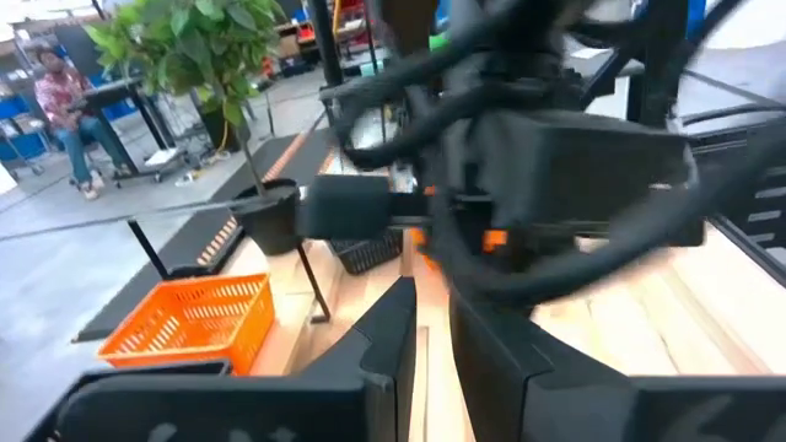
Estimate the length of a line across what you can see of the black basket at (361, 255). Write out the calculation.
True size ≈ 9.2 cm
Edges: (339, 258), (402, 246)
Size in pixels = √((402 - 339)² + (258 - 246)²) = 64 px
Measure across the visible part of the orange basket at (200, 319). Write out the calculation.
True size ≈ 15.3 cm
Edges: (129, 316), (270, 325)
Size in pixels = √((270 - 129)² + (325 - 316)²) = 141 px
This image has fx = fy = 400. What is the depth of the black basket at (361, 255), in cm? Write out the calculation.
Depth = focal length · true size / size in pixels = 400 · 9.2 / 64 = 57.5 cm
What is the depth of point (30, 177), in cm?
474.3
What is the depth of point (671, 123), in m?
0.573
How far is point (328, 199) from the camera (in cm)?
16.3
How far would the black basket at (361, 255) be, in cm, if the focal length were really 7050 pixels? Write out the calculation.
Depth = focal length · true size / size in pixels = 7050 · 9.2 / 64 = 1013.4 cm
